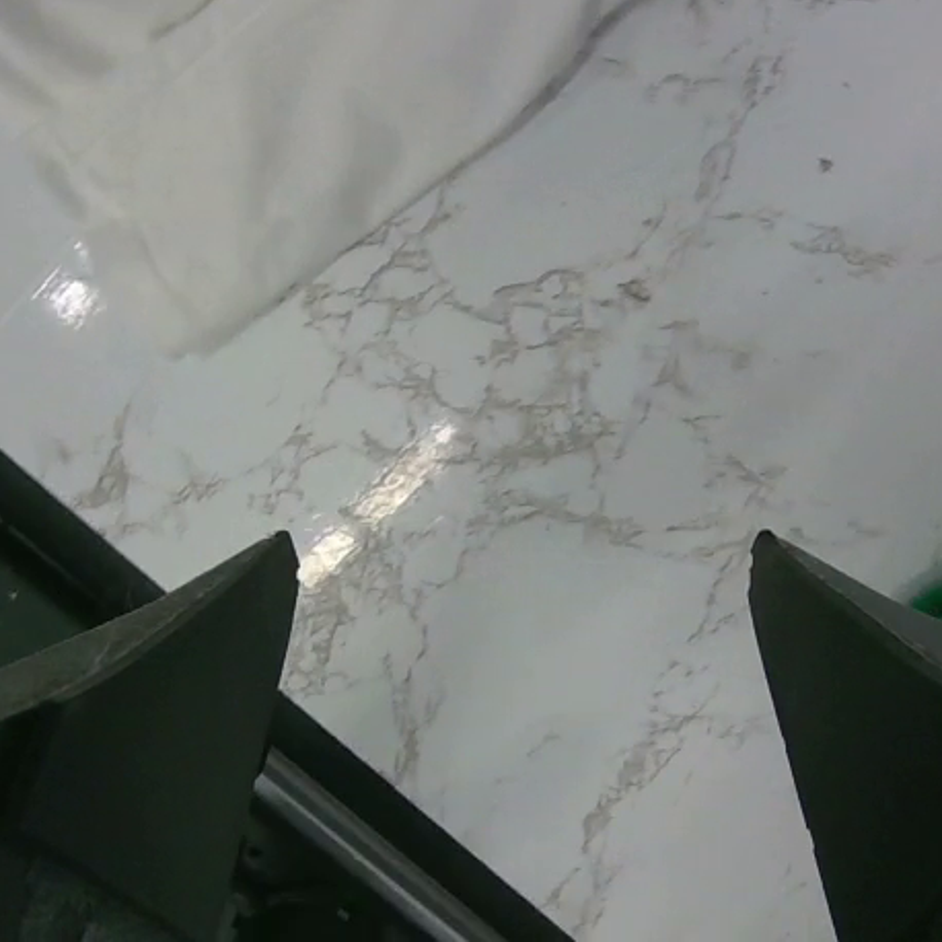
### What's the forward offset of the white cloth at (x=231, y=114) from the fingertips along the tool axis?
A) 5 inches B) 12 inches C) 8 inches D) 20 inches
C)

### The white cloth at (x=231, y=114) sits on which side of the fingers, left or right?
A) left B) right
A)

